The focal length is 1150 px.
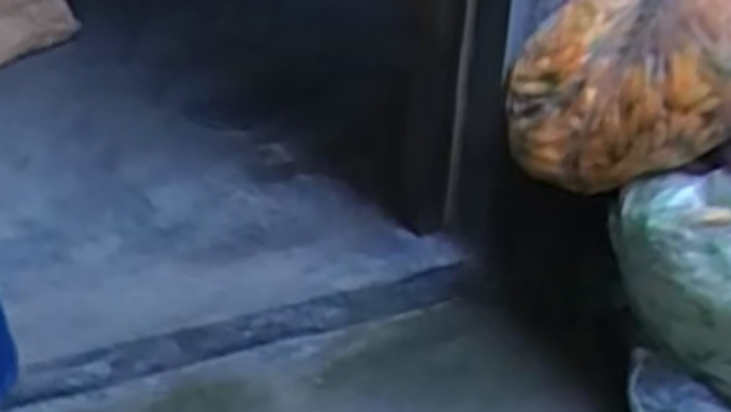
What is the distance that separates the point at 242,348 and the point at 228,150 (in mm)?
467

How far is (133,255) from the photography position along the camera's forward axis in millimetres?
1504

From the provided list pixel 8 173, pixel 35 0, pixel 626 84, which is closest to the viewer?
pixel 626 84

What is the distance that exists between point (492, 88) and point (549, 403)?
0.486 metres

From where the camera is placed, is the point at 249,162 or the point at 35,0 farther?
the point at 35,0

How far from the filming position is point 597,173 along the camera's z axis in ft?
4.526

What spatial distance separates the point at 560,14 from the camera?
140.9 cm

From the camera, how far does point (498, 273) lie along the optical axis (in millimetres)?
1589

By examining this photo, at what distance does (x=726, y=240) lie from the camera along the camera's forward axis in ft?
4.068

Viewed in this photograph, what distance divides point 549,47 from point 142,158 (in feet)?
2.165

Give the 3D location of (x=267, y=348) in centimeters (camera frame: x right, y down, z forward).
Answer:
(-12.3, 17.9, 143.1)

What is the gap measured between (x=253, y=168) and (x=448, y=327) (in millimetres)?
444

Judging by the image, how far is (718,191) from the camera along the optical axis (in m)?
1.280

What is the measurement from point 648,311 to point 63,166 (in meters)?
0.884

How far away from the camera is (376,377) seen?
1386mm

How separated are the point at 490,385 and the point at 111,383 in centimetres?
45.8

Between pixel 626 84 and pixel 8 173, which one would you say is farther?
pixel 8 173

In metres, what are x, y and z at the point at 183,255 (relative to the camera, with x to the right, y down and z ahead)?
(-0.241, 0.066, 1.509)

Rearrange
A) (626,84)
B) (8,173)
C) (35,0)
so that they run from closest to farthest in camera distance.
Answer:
(626,84) < (8,173) < (35,0)

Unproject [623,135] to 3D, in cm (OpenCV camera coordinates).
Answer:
(29.1, -8.0, 131.9)

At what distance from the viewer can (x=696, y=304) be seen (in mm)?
1261

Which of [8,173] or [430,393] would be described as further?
[8,173]

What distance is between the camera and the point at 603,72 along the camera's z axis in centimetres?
134.8
